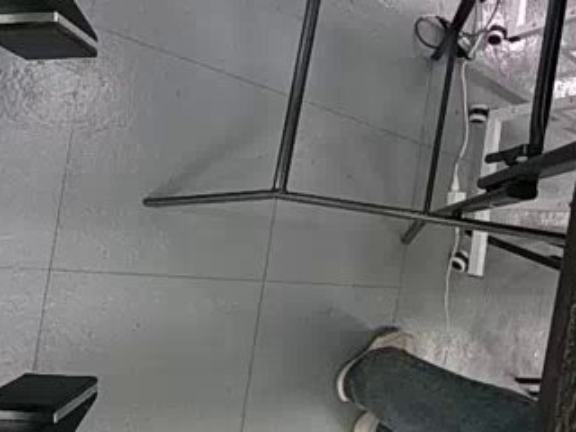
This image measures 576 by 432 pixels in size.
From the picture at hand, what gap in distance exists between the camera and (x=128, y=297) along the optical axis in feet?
2.300

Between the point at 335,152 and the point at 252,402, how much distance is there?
591mm

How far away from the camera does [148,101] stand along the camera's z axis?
69.4 cm

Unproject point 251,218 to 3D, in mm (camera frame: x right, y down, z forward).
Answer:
(-76, 6, 816)

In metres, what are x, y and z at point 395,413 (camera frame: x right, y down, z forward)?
(0.213, 0.391, 0.768)

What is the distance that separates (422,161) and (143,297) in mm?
791

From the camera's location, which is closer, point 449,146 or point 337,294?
point 337,294

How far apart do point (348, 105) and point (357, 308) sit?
1.656 ft

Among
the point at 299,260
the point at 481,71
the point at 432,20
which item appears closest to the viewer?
the point at 299,260

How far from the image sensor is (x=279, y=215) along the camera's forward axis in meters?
0.852

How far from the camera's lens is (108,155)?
66.7cm

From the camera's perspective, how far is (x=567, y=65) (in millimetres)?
1399

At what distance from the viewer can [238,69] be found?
778 millimetres

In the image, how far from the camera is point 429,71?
1.068 metres

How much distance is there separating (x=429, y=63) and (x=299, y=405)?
952mm

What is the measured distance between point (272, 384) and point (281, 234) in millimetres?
336

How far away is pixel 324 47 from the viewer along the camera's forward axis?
34.69 inches

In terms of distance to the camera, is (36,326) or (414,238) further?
(414,238)

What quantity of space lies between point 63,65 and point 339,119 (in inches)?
22.10

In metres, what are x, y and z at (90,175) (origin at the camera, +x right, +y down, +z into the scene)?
(-0.328, -0.067, 0.655)

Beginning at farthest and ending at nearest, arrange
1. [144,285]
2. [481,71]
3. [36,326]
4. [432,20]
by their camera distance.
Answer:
[481,71]
[432,20]
[144,285]
[36,326]

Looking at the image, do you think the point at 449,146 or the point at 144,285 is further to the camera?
the point at 449,146

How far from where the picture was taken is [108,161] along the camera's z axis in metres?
0.668
